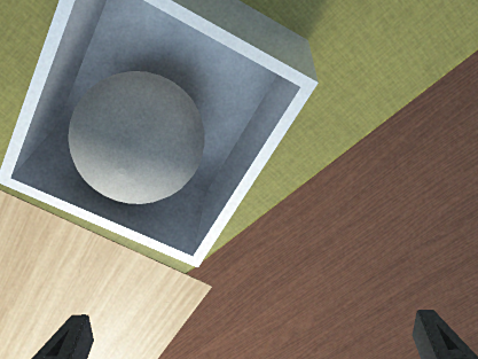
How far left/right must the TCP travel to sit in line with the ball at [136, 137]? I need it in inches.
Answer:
left: 2.1 inches
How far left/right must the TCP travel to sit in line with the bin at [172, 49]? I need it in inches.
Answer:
left: 1.7 inches
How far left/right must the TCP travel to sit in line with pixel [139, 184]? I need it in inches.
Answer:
left: 2.2 inches
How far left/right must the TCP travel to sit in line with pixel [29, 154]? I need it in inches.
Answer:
left: 4.6 inches
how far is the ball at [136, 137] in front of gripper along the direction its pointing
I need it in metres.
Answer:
0.117 metres
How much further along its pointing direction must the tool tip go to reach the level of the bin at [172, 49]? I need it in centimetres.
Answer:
18.1 centimetres
